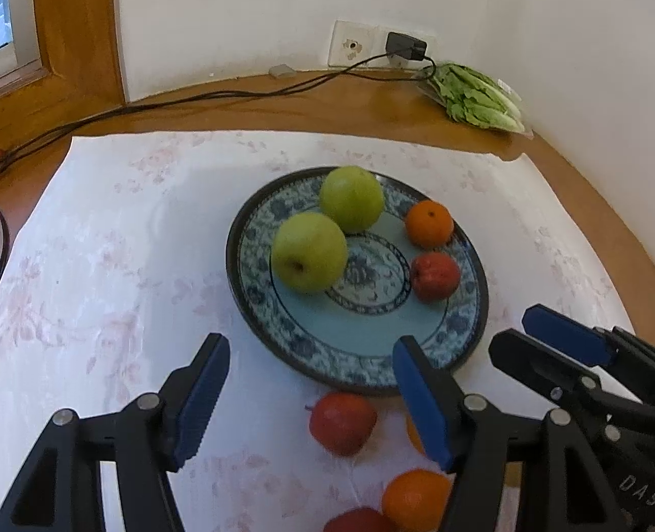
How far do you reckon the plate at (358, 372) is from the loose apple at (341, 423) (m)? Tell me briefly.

About 0.036m.

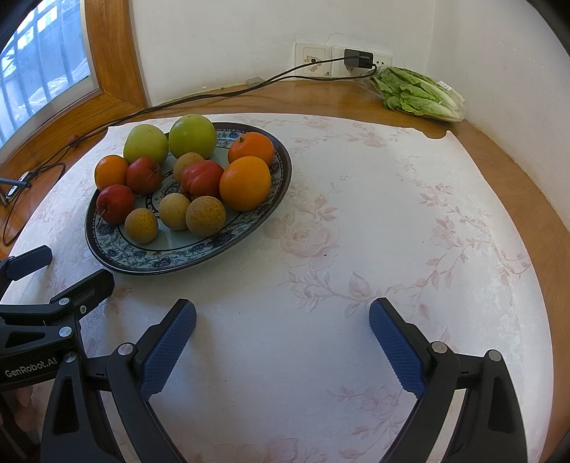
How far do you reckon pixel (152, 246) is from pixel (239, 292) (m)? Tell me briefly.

About 0.069m.

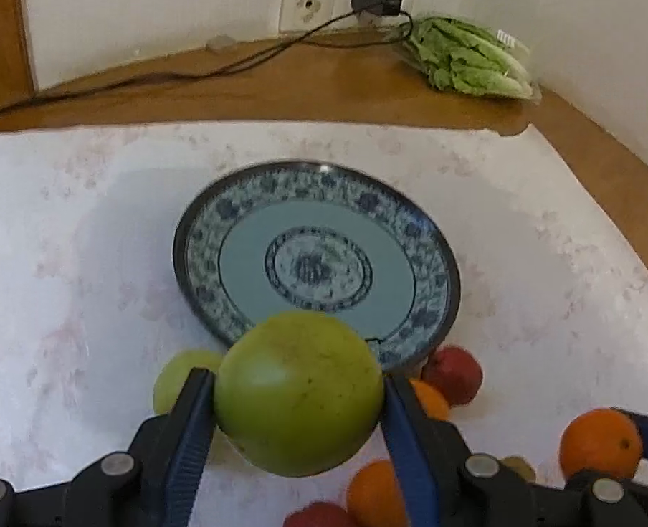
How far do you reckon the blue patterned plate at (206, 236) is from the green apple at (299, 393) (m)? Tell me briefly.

About 0.184m.

